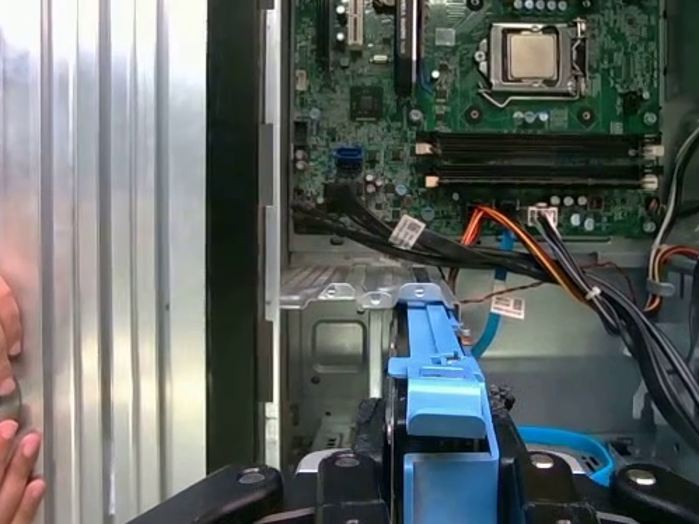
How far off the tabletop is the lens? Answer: 38.2 centimeters
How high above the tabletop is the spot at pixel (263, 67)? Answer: 16.8 centimeters
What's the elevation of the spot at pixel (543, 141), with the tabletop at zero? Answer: 2.1 centimeters
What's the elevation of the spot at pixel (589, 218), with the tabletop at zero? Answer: 1.8 centimeters
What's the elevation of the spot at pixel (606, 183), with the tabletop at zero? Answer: 2.2 centimeters
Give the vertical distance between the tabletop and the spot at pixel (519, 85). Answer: 2.0 centimeters
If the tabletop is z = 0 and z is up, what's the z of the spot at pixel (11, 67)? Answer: 0.0 centimeters
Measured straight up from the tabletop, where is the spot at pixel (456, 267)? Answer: 7.2 centimeters
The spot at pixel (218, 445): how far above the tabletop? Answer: 17.5 centimeters
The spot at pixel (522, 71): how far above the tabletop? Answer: 2.0 centimeters
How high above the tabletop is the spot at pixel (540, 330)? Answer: 0.0 centimeters
